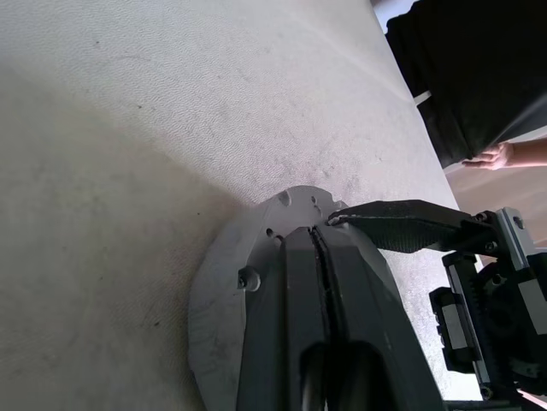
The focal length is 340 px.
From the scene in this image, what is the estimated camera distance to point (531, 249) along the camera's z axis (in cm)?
13.4

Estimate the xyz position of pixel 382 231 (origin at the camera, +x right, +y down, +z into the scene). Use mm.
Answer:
(43, 8, 133)

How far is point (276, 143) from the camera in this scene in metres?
0.186

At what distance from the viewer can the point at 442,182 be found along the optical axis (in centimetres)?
48.7

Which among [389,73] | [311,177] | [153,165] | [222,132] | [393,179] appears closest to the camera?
[153,165]

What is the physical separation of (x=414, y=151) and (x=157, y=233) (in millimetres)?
390

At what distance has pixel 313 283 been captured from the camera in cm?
6.7

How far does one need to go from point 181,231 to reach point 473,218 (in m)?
0.116

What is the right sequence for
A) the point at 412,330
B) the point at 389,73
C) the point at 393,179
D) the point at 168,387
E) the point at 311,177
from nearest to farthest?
1. the point at 412,330
2. the point at 168,387
3. the point at 311,177
4. the point at 393,179
5. the point at 389,73

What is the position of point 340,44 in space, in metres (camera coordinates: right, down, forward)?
(0.069, -0.174, 0.349)

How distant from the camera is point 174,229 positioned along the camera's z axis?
0.378 ft

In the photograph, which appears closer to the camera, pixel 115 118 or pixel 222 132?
pixel 115 118

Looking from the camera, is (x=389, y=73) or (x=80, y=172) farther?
(x=389, y=73)

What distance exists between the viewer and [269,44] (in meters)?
0.225

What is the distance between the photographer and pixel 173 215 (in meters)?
0.117

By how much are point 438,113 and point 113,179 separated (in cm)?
84.5

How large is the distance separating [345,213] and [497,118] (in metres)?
0.771

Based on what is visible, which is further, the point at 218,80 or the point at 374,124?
the point at 374,124

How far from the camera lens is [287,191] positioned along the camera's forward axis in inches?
4.62

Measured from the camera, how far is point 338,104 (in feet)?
0.914

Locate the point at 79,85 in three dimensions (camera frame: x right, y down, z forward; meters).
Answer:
(-0.063, -0.041, 0.108)

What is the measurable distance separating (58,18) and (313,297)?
4.83 inches

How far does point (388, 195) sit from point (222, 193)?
188 millimetres
